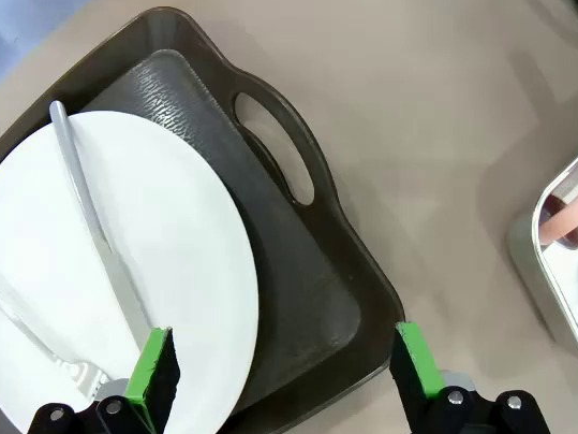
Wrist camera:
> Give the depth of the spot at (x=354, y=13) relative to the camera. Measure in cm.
26.2
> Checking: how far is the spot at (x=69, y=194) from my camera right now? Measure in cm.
24.3
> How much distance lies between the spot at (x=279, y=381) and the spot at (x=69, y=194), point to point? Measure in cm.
19.1
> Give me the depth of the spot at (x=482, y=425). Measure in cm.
8.5
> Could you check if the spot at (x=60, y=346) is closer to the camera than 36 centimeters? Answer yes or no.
Yes.
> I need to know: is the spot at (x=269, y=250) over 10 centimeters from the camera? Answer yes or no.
Yes.
